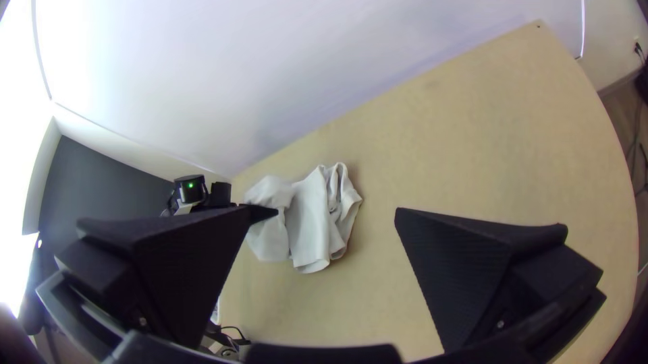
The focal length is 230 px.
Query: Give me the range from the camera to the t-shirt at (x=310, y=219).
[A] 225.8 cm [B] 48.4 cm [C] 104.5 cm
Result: B
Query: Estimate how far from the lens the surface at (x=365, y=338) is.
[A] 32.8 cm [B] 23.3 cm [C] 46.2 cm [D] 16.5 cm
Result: A
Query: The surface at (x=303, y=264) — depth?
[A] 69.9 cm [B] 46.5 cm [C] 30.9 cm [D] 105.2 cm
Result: B
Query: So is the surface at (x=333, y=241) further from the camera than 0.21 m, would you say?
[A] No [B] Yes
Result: B
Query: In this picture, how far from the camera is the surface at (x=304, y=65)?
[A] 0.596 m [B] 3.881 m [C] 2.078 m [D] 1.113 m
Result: A
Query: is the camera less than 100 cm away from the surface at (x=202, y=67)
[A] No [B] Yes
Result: B
